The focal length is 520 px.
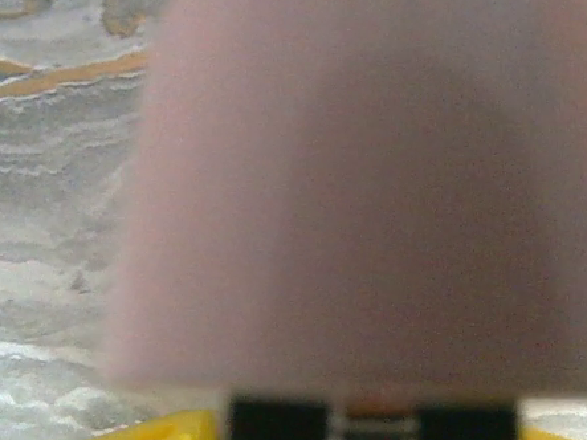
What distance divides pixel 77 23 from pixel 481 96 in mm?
59

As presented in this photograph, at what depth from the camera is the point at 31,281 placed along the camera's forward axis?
0.294ft

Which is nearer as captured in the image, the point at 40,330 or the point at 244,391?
the point at 244,391

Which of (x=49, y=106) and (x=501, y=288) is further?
(x=49, y=106)

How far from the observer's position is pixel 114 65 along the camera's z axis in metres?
0.081

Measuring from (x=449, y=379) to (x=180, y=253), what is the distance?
37 millimetres

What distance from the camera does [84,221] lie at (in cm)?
8.6

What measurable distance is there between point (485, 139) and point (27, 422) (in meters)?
0.093

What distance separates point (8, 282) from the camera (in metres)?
0.090

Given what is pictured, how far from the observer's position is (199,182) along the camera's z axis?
6.7 centimetres

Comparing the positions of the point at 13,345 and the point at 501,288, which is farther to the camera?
the point at 13,345

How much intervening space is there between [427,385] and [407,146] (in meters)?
0.028

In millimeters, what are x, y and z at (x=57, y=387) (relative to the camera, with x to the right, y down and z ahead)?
(-42, 30, 94)

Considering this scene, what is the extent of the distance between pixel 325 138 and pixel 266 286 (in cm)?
1.8

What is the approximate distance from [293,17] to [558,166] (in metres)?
0.040

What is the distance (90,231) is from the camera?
87 millimetres

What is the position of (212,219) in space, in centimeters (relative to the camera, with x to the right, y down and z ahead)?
(-1.0, 0.0, 6.5)

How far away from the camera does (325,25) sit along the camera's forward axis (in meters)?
0.064

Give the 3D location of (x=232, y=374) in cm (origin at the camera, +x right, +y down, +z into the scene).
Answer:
(-0.7, 1.9, 6.2)

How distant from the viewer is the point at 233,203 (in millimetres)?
63

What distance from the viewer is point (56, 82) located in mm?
82
